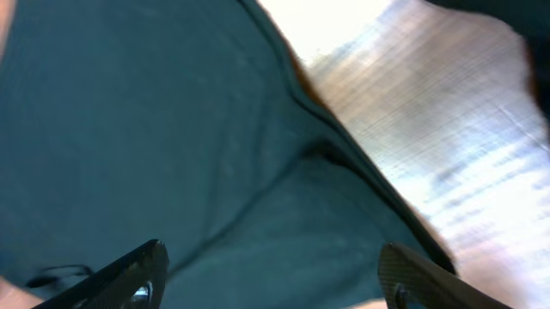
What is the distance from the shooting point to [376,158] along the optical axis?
17.1cm

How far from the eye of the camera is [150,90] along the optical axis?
205 millimetres

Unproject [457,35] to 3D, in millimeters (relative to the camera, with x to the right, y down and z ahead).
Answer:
(87, -56, 130)

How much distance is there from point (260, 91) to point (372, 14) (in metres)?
0.07

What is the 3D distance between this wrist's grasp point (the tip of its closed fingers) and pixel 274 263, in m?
0.16

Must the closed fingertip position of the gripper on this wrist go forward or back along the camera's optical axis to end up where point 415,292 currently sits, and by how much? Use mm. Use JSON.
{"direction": "back", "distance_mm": 22}

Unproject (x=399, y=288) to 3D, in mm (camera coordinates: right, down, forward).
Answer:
(37, 40, 81)

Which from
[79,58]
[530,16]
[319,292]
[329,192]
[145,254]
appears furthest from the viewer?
[319,292]

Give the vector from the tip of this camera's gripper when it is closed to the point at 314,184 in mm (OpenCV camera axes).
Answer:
(29, -13, 100)

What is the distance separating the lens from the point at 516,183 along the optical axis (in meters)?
0.15

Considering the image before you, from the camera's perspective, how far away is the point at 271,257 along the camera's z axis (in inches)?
9.52

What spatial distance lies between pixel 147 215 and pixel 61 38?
0.17 metres

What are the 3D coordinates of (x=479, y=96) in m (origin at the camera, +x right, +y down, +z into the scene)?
(0.103, -0.029, 0.138)

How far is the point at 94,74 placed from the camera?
21.5cm

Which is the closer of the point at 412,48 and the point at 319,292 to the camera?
the point at 412,48

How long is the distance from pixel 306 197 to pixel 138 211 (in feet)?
0.59

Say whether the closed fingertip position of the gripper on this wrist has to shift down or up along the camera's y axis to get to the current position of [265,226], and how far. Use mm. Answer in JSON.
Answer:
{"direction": "down", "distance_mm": 25}

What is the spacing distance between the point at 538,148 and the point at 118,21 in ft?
0.85

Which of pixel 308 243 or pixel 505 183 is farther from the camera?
pixel 308 243

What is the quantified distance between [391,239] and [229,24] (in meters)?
0.18

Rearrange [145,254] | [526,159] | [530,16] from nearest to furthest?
1. [145,254]
2. [530,16]
3. [526,159]

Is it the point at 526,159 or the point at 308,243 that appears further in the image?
the point at 308,243

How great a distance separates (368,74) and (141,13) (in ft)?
0.48

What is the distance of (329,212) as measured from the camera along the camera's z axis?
0.660 ft

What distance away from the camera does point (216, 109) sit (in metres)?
0.19

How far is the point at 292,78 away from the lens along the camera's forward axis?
165 mm

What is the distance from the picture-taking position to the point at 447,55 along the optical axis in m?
0.14
